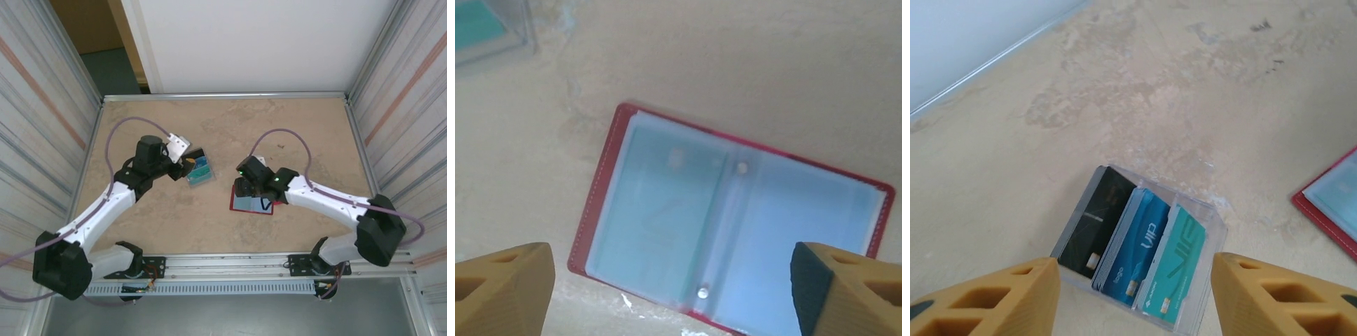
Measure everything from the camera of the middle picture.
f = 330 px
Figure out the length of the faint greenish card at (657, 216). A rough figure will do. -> ~90 mm.
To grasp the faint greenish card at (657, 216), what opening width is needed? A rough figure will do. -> ~55 mm.
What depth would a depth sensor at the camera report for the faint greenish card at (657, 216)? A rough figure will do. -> ~187 mm.
